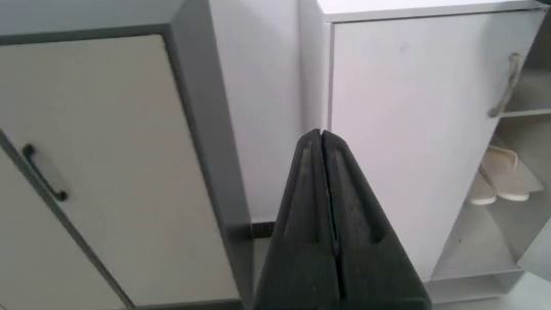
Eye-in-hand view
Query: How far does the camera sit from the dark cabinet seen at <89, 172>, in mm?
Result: 488 mm.
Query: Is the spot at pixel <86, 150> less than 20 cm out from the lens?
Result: Nope.
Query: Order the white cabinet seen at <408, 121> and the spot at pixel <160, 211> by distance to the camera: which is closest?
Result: The white cabinet seen at <408, 121>.
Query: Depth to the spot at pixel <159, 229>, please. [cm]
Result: 57.9 cm.
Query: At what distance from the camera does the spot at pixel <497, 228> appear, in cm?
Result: 81.7 cm.
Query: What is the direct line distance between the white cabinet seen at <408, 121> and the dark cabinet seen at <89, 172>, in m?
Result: 0.452 m.
